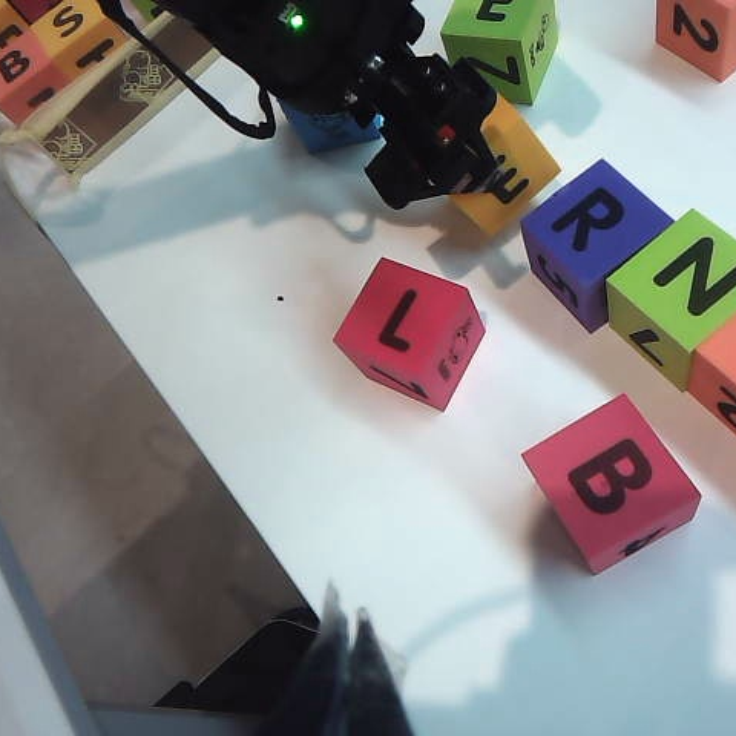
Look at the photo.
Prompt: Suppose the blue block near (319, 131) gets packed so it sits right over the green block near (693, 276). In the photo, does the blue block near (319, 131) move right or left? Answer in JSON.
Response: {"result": "right"}

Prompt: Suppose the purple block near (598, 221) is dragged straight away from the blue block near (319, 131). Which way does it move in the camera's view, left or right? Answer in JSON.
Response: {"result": "right"}

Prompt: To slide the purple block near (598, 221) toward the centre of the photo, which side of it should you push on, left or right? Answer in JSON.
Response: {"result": "right"}

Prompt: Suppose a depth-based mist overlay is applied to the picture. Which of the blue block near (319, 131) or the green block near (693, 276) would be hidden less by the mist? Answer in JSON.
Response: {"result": "the green block"}

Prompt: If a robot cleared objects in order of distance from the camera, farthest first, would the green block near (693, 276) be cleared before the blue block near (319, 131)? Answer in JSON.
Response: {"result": "no"}

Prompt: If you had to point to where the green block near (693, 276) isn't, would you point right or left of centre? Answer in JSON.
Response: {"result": "left"}

